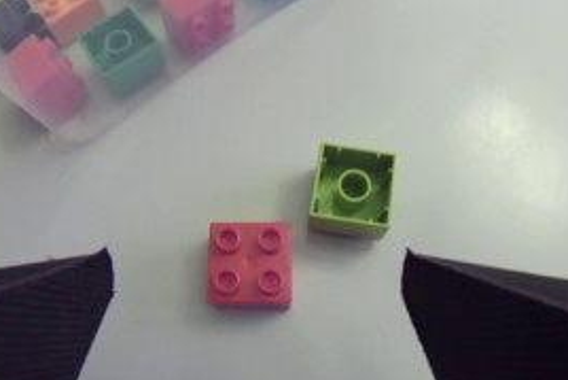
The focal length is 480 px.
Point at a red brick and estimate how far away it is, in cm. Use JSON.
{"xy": [253, 262], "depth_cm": 17.7}
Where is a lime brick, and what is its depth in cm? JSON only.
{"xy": [355, 192], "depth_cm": 19.4}
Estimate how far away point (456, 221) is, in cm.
19.6
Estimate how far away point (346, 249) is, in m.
0.195
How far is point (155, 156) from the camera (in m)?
0.220
